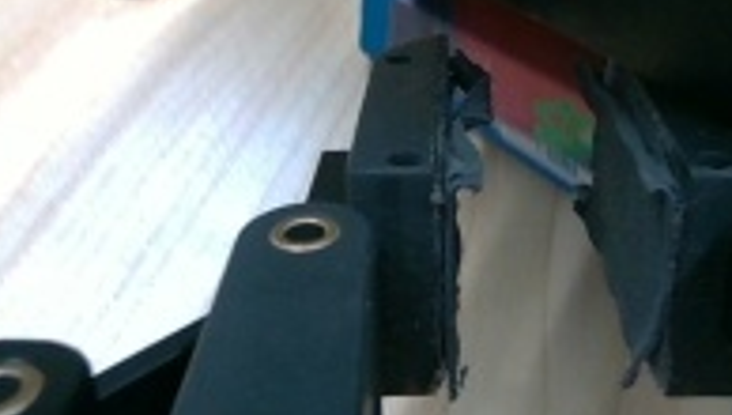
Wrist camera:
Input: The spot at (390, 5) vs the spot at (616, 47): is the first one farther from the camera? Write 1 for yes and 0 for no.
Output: 1
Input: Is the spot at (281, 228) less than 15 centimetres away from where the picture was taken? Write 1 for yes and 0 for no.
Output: 1
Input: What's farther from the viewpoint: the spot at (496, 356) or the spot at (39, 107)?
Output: The spot at (39, 107).
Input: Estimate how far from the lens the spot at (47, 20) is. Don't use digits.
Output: Nineteen centimetres.
